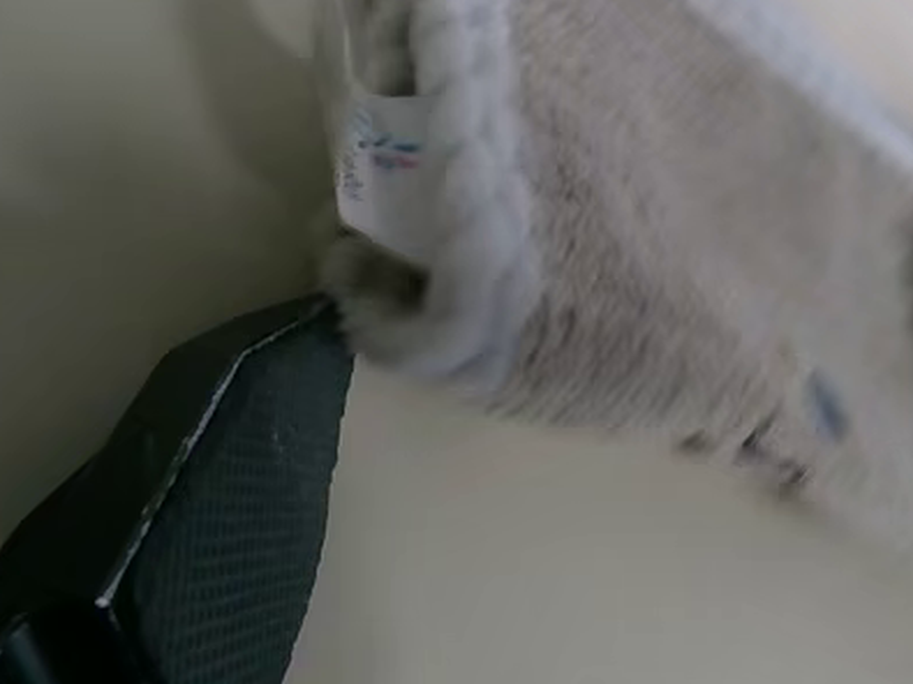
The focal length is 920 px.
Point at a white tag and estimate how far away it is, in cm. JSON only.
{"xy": [387, 167], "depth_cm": 9.0}
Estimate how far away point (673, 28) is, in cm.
15.1
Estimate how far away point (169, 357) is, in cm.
7.7
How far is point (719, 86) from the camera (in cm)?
16.3
